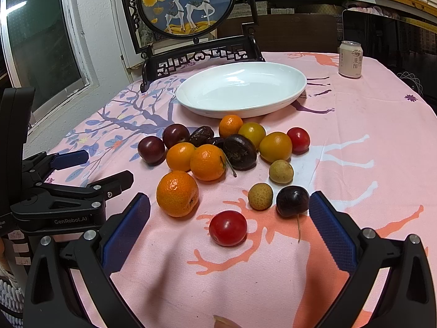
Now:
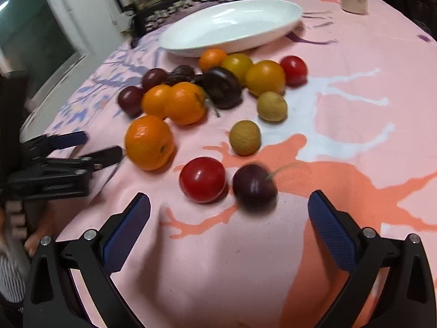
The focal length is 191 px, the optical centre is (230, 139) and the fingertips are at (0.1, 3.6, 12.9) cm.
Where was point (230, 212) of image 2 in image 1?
[249, 253]
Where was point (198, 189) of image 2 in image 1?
[227, 236]
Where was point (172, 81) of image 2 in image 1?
[194, 139]
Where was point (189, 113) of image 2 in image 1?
[212, 172]
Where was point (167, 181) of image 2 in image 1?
[192, 227]
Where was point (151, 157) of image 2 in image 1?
[182, 207]
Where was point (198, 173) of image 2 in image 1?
[227, 223]
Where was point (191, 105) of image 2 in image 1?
[215, 166]
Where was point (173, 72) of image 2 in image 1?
[195, 132]
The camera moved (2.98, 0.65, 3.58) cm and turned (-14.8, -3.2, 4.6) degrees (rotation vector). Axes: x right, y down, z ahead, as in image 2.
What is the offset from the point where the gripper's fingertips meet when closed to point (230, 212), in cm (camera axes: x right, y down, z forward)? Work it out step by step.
Match in image 1: (249, 253)
Lens distortion: too large to triangulate
Estimated depth: about 12.0 cm
Right of the camera: about 0.0 cm
Down from the camera: about 4.8 cm
Offset = (right, down, depth) - fingertips = (0.0, 4.8, 12.0) - (0.1, 3.6, 12.9) = (-0.1, 1.2, -0.9) cm
Would closing now pinch that exact spot? yes
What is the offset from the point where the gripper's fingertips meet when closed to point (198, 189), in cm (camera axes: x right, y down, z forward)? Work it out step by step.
Match in image 1: (227, 236)
Lens distortion: noticeable, but triangulation still works here
Corrected for the turn = (227, 236) rotated by (14.8, 3.2, -4.6) degrees = (243, 180)
Shift in x = 243 - 198 = 45 px
Pixels from centre = 243 - 230 = 13 px
Depth = (focal length * move right - pixels from centre * move ahead) / shift = (191 * 2.98 - 13 * 3.58) / 45 = (569.18 - 46.54) / 45 = 522.64 / 45 = 11.6 cm
Right of the camera = (x - centre x) * depth / focal length = (198 - 230) * 11.6 / 191 = -1.9 cm
Down from the camera = (y - centre y) * depth / focal length = (189 - 139) * 11.6 / 191 = 3.0 cm
Offset = (right, down, depth) - fingertips = (-1.9, 3.0, 11.6) - (0.1, 3.6, 12.9) = (-2.0, -0.6, -1.3) cm
Would closing now pinch that exact spot? maybe
